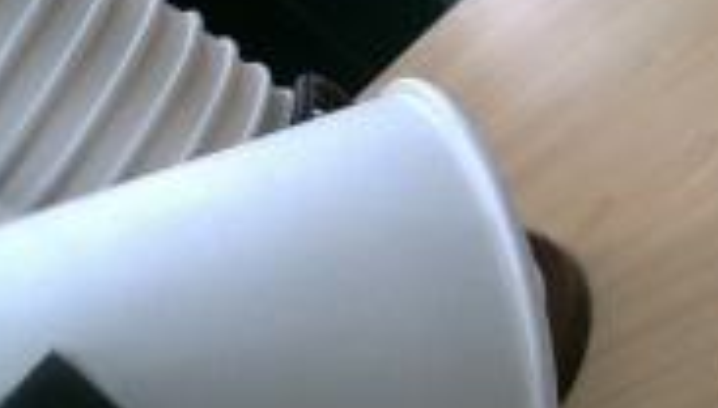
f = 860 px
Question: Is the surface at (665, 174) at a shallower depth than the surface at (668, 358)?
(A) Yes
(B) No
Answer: (B) No

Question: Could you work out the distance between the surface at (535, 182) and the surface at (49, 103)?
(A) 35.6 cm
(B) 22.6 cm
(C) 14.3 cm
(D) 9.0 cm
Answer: (B) 22.6 cm

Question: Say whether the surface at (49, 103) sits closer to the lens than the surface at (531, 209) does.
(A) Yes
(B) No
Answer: (A) Yes

